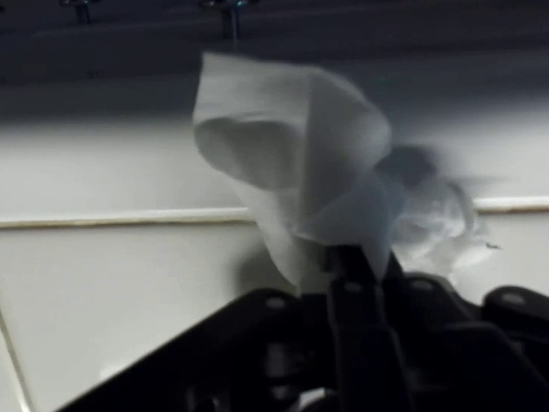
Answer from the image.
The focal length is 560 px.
- Give the 3D distance separating the point at (196, 180) and the crumpled white tissue at pixel (292, 123). Report lengths in centimetres. Use a full sentence.
- The distance from the point at (196, 180) to the crumpled white tissue at pixel (292, 123) is 3.7 centimetres.
- Which of these is closer to the viewer: the point at (82, 375) or the point at (297, 269)? Use a full sentence.
- The point at (82, 375) and the point at (297, 269) differ in depth, and the closer of them is the point at (297, 269).
- Checking: how far is the crumpled white tissue at pixel (292, 123) from my camera right now? Report lengths in centimetres. Use a full sentence.
- Measured from the camera, the crumpled white tissue at pixel (292, 123) is 14.8 centimetres away.
